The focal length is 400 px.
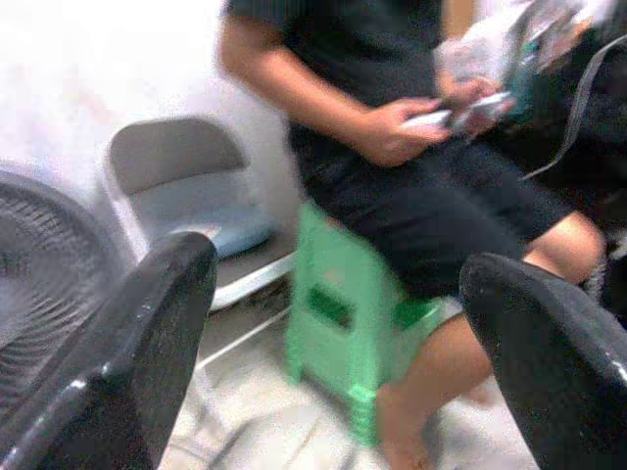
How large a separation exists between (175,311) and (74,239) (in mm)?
382

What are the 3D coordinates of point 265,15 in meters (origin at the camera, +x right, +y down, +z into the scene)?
(-0.079, -0.331, 0.596)

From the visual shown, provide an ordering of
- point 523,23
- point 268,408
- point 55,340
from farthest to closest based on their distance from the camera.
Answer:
point 523,23, point 268,408, point 55,340

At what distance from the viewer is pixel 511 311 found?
8.1cm

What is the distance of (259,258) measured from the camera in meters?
0.961

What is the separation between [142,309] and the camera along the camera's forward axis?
6.3 centimetres

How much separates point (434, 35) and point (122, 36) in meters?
0.739

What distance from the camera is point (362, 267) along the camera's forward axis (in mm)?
814

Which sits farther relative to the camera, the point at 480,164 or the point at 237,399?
the point at 237,399

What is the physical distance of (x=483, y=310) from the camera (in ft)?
0.307

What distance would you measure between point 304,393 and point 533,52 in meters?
1.206

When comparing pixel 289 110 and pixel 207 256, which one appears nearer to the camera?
pixel 207 256

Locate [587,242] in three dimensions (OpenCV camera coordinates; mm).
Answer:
(493, 16, 721)

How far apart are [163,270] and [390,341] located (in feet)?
2.784

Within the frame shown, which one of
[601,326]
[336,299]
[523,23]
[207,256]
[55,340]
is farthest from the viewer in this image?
[523,23]

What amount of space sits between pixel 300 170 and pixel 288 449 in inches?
25.40

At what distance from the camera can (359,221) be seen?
0.709 metres

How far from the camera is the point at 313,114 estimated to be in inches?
25.89

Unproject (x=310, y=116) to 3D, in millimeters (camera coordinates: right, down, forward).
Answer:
(-13, -198, 665)

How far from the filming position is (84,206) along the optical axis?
1.280 ft

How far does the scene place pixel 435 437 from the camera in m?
0.948

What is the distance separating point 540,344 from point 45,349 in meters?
0.446
